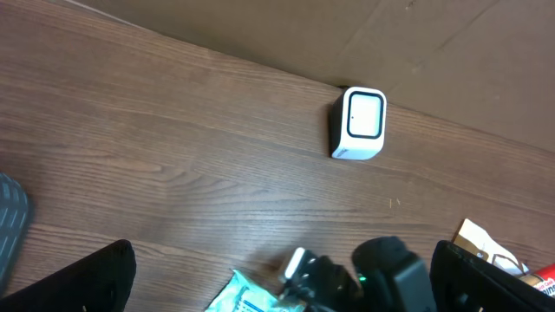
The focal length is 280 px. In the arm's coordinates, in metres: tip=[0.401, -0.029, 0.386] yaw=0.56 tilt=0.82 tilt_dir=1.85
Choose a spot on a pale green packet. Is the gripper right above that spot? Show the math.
Pale green packet: pixel (244, 297)
Spot straight below the gripper: (209, 251)
Error right in the image ≈ 0.057 m
Error up in the image ≈ -0.070 m
Image right, in the arm's axes = (cos(yaw), sin(yaw)) = (cos(0.56), sin(0.56)) = (0.847, 0.531)
Image up, in the arm's axes = (-sin(yaw), cos(yaw)) = (-0.531, 0.847)
Move = error right · image right + error up · image up = 0.057 · (0.847, 0.531) + (-0.070) · (-0.531, 0.847) = (0.085, -0.029) m
New position = tip + move = (0.401, -0.029) + (0.085, -0.029) = (0.486, -0.058) m
Length of the move = √(0.085² + (-0.029)²) = 0.090 m
Lined up (within 0.02 m)? 0.090 ≥ 0.02, so no
